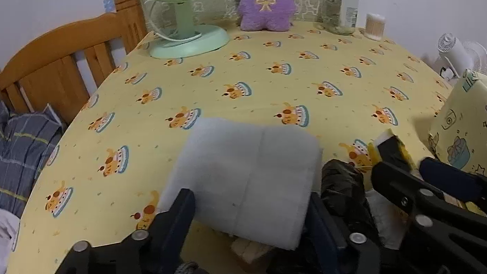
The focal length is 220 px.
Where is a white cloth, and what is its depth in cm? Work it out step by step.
Position in the image: (249, 175)
Edges: (226, 232), (254, 125)
Size in pixels = sqrt((254 - 226)^2 + (232 - 125)^2) = 111 px
Actual size: about 6.0 cm
Depth = focal length * actual size / size in pixels = 220 * 6.0 / 111 = 11.9 cm
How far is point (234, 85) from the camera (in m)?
0.273
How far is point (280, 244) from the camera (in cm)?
9.5
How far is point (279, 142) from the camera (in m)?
0.114
